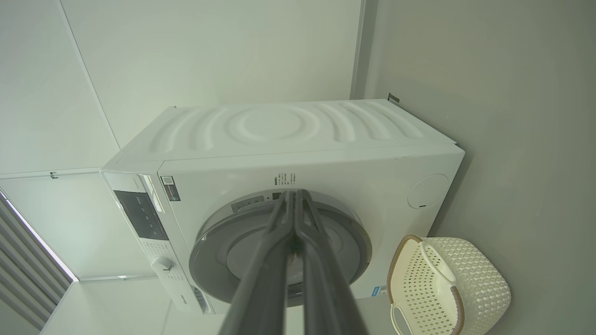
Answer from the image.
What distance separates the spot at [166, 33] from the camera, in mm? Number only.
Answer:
810
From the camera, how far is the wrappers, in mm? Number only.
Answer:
Wrappers not visible.
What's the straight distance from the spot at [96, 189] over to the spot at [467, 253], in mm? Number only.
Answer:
1393
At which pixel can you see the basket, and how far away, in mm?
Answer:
[479, 279], 413 mm
